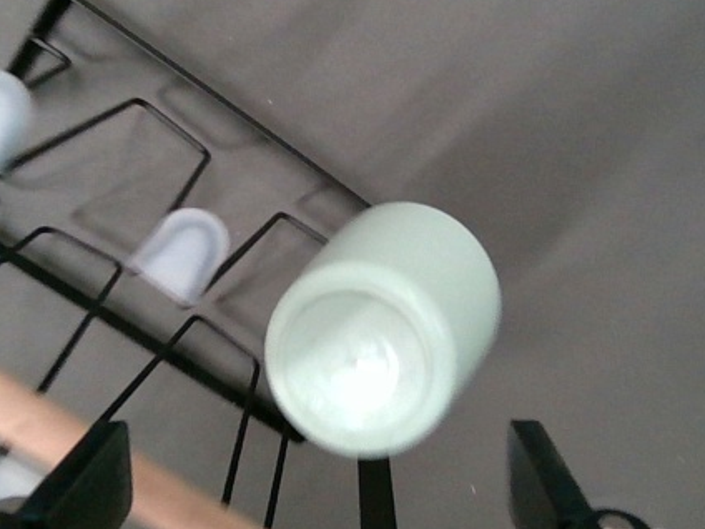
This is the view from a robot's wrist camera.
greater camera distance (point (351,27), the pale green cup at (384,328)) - Point (351,27)
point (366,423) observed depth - 176mm
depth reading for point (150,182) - 317mm
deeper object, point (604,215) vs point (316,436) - Point (604,215)
